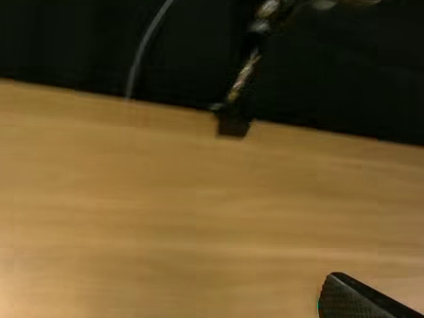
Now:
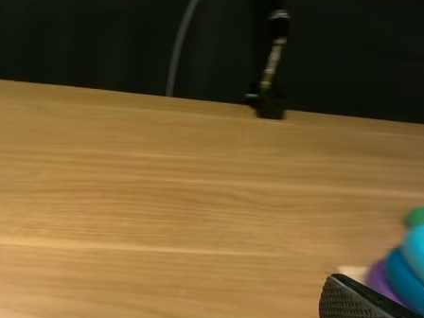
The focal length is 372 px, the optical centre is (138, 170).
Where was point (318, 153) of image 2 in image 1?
[265, 195]
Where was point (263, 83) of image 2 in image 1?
[229, 96]
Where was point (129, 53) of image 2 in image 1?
[86, 44]
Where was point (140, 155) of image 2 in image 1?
[78, 207]
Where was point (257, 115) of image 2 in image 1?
[218, 132]
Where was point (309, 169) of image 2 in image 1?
[248, 222]
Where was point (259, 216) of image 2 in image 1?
[182, 296]
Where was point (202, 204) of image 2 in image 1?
[128, 282]
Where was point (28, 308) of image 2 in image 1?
out of view
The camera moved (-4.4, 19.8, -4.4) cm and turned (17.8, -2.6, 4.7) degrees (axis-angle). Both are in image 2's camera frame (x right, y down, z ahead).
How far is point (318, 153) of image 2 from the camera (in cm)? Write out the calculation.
In image 1: (265, 195)
Lens distortion: small
Without the rotation = (265, 195) rotated by (-17.8, 2.6, -4.7) degrees = (301, 306)
Parallax in y = 306 − 153 = 153 px
Pixels from centre = 306 − 170 = 136 px
Depth = (focal length × move down − pixels from centre × move ahead) / parallax = (372 × 19.8 − 136 × (-4.4)) / 153 = (7365.6 − (-598.4)) / 153 = 7964 / 153 = 52.1 cm
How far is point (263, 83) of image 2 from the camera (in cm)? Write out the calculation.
In image 1: (229, 96)
Lens distortion: small
Without the rotation = (229, 96) rotated by (-17.8, 2.6, -4.7) degrees = (244, 205)
Parallax in y = 205 − 83 = 122 px
Pixels from centre = 205 − 170 = 35 px
Depth = (focal length × move down − pixels from centre × move ahead) / parallax = (372 × 19.8 − 35 × (-4.4)) / 122 = (7365.6 − (-154)) / 122 = 7519.6 / 122 = 61.6 cm
